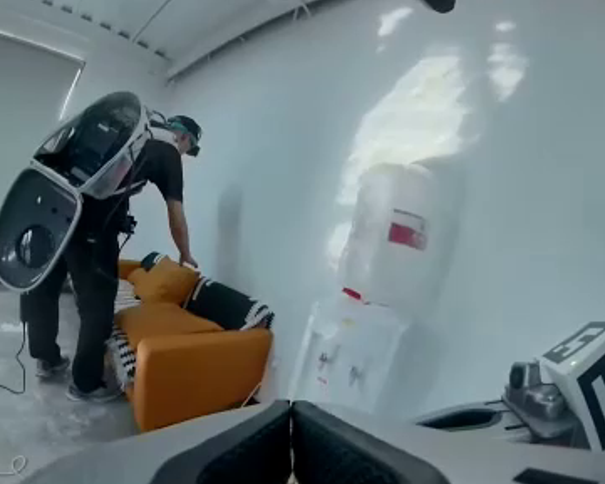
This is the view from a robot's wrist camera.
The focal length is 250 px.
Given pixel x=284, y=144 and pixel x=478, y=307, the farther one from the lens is pixel x=284, y=144.
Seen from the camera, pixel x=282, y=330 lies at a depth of 1.24 metres.
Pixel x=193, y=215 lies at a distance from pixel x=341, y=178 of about 1.27 metres.
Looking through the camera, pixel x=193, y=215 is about 1.92 metres away.
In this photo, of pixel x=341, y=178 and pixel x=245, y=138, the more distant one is pixel x=245, y=138.
